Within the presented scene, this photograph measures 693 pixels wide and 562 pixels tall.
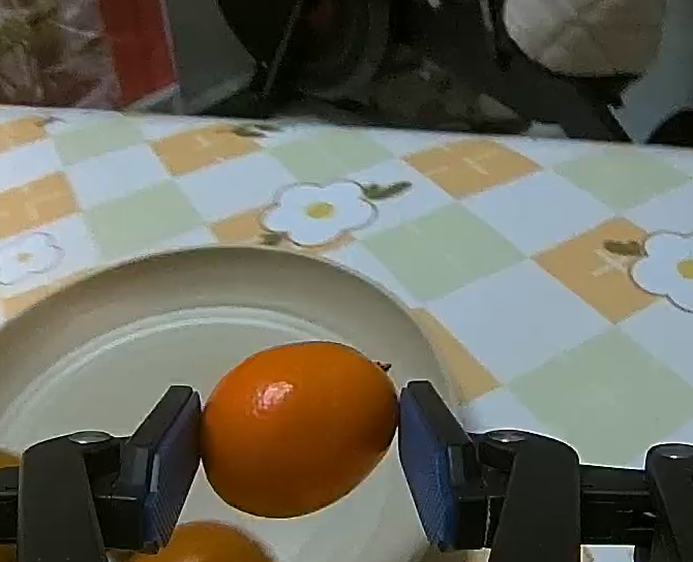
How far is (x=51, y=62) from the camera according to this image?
105.0cm

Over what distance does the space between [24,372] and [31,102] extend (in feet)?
2.886

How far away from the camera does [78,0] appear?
1036 millimetres

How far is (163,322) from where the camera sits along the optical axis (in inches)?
12.52

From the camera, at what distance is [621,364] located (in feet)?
0.936

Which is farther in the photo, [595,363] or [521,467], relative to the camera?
[595,363]

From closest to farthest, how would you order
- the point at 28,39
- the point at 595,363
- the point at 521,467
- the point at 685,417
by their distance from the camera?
1. the point at 521,467
2. the point at 685,417
3. the point at 595,363
4. the point at 28,39

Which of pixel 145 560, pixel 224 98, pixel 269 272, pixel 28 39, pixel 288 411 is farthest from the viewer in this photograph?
pixel 224 98

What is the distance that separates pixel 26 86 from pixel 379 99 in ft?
2.113

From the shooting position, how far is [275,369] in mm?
139

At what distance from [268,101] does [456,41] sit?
48.4 cm

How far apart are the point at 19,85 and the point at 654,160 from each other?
935 millimetres

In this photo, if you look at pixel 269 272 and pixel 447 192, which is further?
pixel 447 192

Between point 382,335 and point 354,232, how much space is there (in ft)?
0.312

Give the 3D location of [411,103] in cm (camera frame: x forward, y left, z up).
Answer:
(139.9, -12.1, 32.6)

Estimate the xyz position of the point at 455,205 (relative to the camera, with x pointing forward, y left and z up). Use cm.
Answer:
(38.0, -5.4, 3.7)

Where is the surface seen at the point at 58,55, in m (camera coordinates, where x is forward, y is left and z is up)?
(1.053, 0.426, 0.332)

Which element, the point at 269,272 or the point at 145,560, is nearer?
the point at 145,560

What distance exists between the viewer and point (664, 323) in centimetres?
29.8

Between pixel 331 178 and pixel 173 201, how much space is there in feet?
0.286

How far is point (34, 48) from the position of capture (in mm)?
1022

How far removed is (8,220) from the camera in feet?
1.365

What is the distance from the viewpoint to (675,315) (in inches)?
11.79
